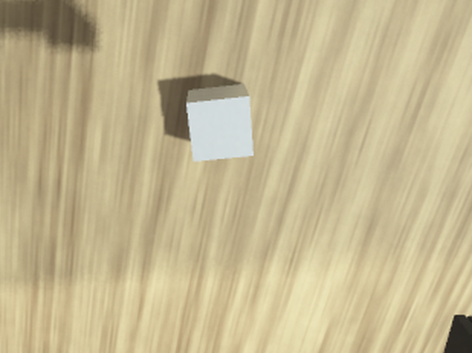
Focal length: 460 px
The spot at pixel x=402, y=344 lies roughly 32.1 cm from the fingertips.
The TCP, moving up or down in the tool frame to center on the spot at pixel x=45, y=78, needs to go 1.8 cm up.
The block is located 17.5 cm from the end effector's fingertips.
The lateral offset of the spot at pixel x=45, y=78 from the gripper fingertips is 9.7 cm to the left.
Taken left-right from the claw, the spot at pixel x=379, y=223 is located 12.7 cm to the right.
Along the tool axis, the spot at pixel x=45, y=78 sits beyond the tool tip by 21.3 cm.
